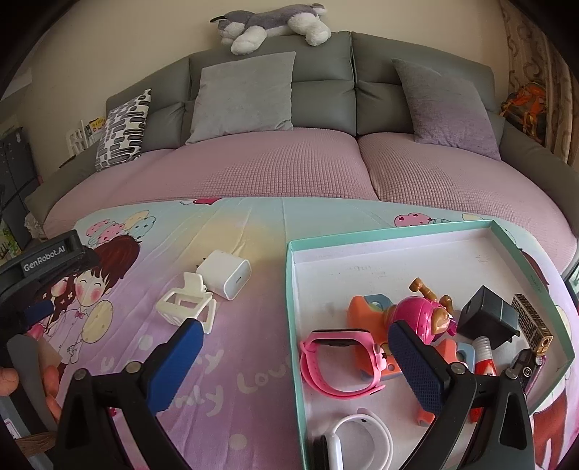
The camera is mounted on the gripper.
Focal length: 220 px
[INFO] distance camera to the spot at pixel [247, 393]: 146 millimeters
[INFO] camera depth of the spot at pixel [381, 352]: 123 millimeters
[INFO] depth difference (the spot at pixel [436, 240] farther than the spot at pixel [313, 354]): 73 millimeters
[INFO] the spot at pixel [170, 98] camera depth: 781 millimeters
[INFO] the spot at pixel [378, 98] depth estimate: 650 millimeters
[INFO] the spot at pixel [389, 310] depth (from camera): 147 millimeters
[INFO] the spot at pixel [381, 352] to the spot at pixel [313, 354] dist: 54 millimeters
